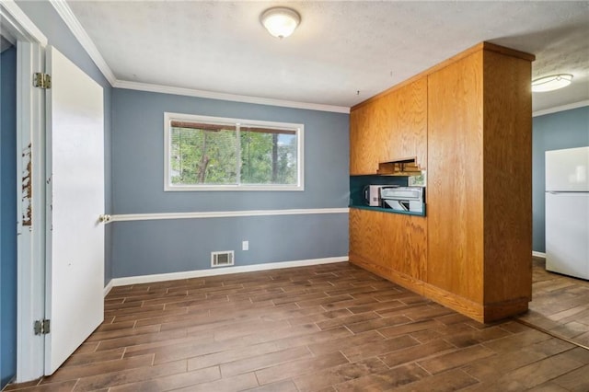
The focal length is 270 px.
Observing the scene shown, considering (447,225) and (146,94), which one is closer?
(447,225)

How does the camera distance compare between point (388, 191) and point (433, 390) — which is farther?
point (388, 191)

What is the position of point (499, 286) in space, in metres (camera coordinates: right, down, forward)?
(1.83, 0.81, 2.44)

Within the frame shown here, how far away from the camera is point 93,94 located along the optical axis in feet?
7.23

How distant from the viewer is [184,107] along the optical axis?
3.53 metres

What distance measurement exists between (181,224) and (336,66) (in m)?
2.63

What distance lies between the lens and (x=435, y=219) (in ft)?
9.33

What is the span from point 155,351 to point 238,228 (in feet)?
6.43

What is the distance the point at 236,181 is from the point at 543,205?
491cm

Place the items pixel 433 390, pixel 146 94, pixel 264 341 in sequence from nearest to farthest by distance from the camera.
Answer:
pixel 433 390 → pixel 264 341 → pixel 146 94

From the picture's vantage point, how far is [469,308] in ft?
8.07

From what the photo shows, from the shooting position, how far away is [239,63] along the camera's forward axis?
108 inches

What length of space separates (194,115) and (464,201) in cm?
325

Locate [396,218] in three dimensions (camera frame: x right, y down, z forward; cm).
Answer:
(127, 28, 341)

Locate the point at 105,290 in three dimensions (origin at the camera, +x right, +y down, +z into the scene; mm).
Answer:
(-2045, 1020, 2951)

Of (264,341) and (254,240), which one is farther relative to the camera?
(254,240)

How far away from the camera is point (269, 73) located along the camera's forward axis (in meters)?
3.00

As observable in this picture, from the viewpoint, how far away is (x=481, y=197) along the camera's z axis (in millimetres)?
2371

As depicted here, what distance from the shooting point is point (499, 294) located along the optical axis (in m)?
2.43

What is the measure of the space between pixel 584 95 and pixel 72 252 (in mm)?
5983

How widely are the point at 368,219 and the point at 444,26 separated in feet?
8.14

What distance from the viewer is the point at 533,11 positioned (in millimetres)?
1912

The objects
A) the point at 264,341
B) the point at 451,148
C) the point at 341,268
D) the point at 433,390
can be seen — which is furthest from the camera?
the point at 341,268
